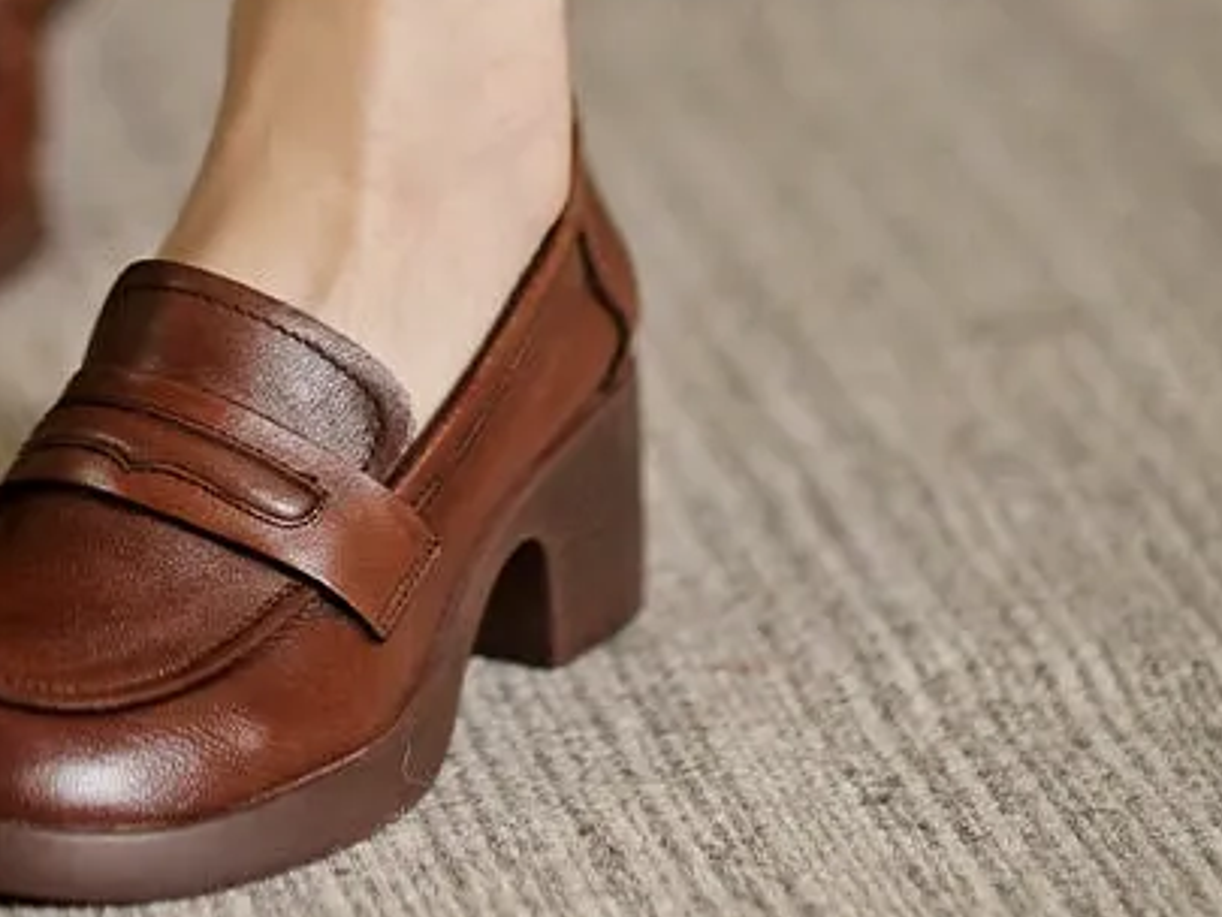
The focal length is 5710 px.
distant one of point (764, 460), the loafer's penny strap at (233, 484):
point (764, 460)
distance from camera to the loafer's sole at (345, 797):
1.21 m
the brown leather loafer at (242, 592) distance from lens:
1.20 m
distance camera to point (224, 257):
1.25 m
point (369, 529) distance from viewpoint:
1.21 m
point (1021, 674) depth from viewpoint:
1.30 m
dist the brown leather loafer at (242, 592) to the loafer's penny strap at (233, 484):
0.02 m
